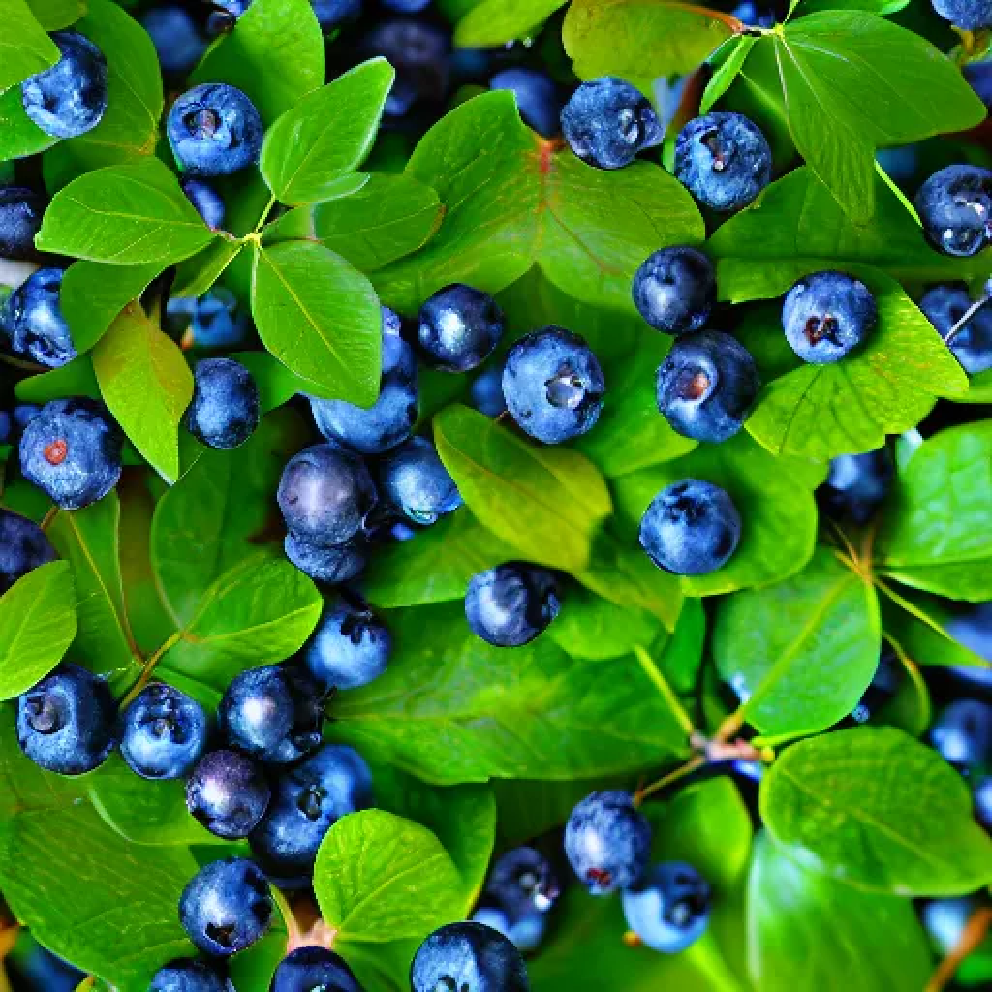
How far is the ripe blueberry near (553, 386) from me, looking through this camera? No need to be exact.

approximately 24 cm

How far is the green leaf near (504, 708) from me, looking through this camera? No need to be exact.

approximately 25 cm

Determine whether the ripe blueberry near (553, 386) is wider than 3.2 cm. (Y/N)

N

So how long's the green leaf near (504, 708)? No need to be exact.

approximately 4 cm

